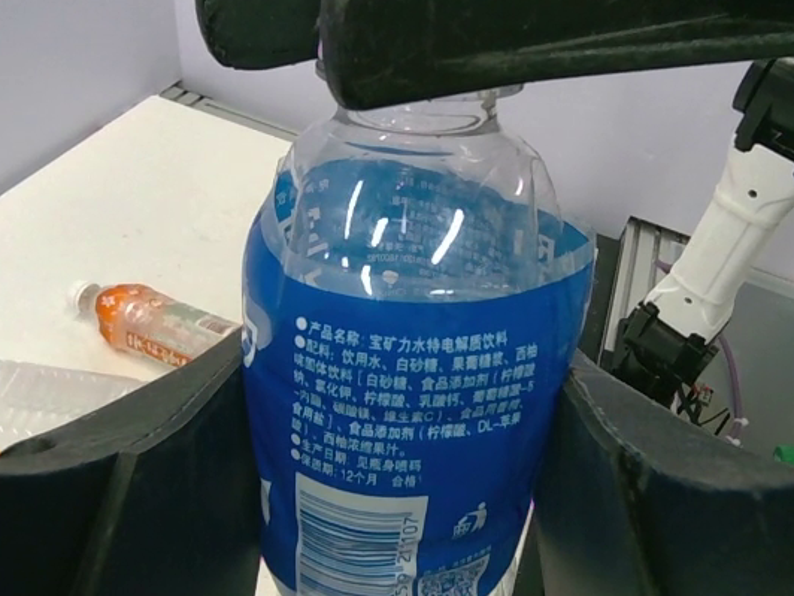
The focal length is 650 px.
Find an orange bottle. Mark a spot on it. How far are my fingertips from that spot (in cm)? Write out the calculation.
Where the fingertips would meet: pixel (405, 328), depth: about 14.9 cm
Orange bottle: pixel (149, 321), depth: about 61.1 cm
Forward = object depth - fingertip depth = 61.1 - 14.9 = 46.2 cm
Right of the fingertips: about -25.8 cm
Down from the fingertips: about 4.7 cm
Distance = sqrt(forward^2 + right^2 + down^2) = sqrt(46.2^2 + (-25.8)^2 + 4.7^2) = 53.1 cm
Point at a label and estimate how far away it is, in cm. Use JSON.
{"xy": [418, 383], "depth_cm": 8.8}
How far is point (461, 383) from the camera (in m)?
0.089
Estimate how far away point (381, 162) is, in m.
0.091
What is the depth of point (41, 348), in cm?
63.1
